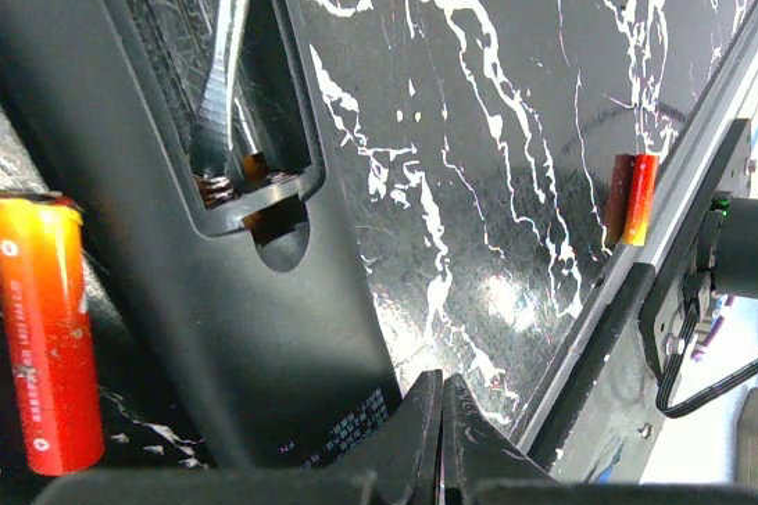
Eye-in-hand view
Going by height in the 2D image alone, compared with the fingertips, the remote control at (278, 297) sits higher.
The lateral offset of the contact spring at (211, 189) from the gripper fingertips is 1.4 inches to the left.
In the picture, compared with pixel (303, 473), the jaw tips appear higher.
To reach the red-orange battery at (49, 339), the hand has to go left.
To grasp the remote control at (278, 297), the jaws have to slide left.
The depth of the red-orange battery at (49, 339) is 3.1 inches.
